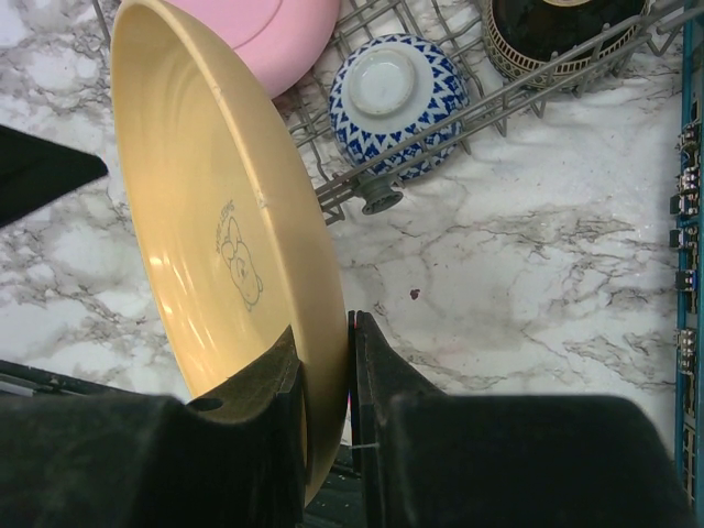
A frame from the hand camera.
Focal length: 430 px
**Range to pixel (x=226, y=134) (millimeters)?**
167 millimeters

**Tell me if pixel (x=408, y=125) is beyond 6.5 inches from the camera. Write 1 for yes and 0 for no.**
1

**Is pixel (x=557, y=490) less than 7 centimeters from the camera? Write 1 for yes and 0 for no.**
1

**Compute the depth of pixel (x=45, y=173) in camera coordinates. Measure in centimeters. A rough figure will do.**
25 centimeters

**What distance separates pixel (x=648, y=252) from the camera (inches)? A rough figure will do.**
12 inches

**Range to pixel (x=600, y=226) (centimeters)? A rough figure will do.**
32 centimeters

